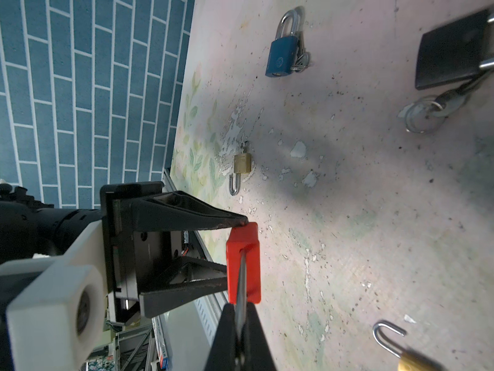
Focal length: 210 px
> In the picture, would the blue padlock at [284, 47] be moved right or left to get to the brass padlock at [407, 358]?
Right.
> Does the gripper lie to the left of the black padlock at [450, 58]?
Yep.
> If the blue padlock at [284, 47] were pushed to the black padlock at [450, 58], would it move closer to the viewer or farther from the viewer?
Closer.
> The brass padlock at [407, 358] is the goal: which vertical direction on screen gets the blue padlock at [284, 47] there?
Down.
> To end up at the blue padlock at [284, 47], does the brass padlock at [407, 358] have to move farther from the camera or closer to it?
Farther.
> Tell me whether the black padlock at [450, 58] needs to go down or up in the image to reach the brass padlock at [407, 358].
Down.
